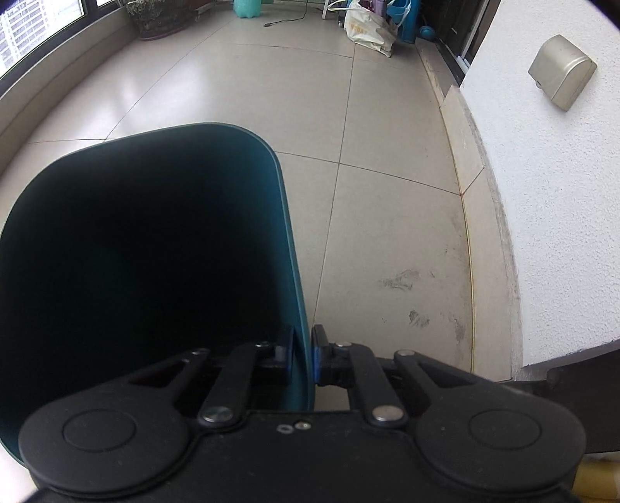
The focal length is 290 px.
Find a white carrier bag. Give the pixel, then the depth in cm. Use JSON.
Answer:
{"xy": [368, 28], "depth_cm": 76.2}

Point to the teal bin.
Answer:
[154,252]

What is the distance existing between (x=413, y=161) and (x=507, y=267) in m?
0.313

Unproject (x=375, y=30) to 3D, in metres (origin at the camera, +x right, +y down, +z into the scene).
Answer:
(0.222, -0.828, 0.756)

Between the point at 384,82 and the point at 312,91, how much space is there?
250mm

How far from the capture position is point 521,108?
34.9cm

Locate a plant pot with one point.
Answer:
[161,17]

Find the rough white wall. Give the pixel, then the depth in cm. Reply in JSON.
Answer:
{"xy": [543, 213], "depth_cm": 30.8}

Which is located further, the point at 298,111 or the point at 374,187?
the point at 298,111

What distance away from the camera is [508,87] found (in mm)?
376

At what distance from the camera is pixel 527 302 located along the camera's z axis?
31.9 centimetres

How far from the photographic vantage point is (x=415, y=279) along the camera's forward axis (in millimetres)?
442

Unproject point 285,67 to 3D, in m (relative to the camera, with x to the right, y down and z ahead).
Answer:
(-0.077, -0.570, 0.696)

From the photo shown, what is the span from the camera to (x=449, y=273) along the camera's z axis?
1.491 ft

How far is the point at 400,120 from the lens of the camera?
63.1 cm

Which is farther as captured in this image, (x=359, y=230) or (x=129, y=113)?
(x=129, y=113)

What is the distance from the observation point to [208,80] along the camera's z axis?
64.0cm

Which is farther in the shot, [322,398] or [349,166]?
[349,166]

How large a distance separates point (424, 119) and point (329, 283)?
54.0 cm

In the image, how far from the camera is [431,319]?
415mm

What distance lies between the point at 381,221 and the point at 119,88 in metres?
0.866
